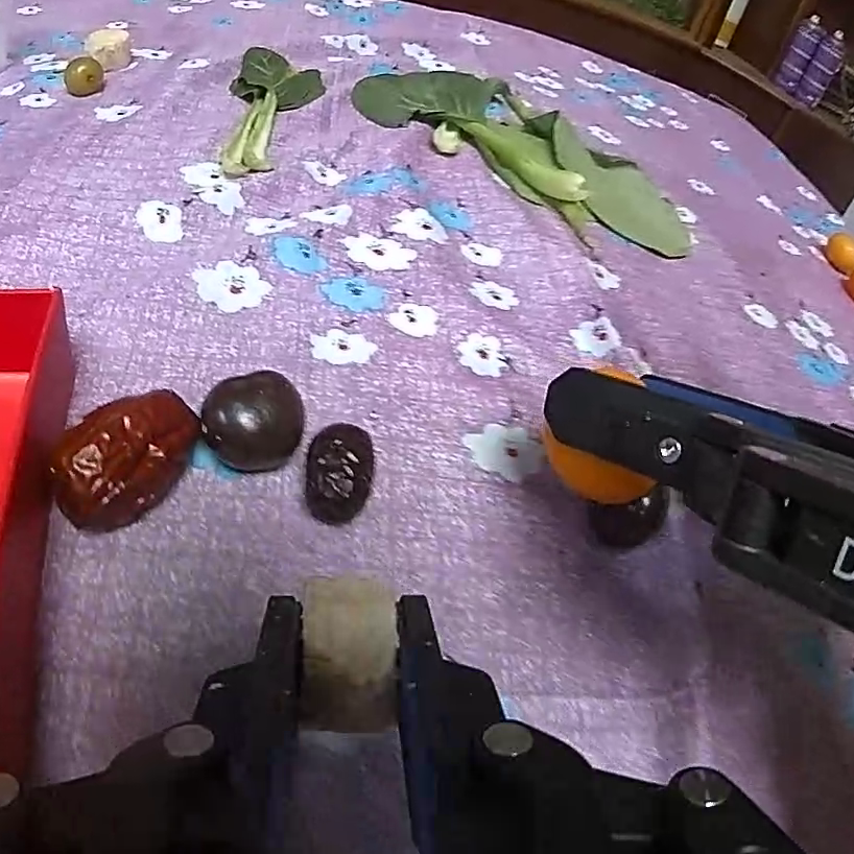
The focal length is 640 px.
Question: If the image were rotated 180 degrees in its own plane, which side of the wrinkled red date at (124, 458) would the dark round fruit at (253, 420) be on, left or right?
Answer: left

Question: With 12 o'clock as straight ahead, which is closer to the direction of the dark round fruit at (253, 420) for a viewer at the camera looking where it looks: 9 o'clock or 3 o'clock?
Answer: 9 o'clock

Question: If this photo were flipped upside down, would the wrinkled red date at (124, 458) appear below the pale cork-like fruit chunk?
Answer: yes

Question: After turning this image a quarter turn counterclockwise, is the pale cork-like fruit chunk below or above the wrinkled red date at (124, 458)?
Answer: above

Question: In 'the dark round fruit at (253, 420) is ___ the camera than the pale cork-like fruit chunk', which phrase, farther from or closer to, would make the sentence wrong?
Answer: closer to

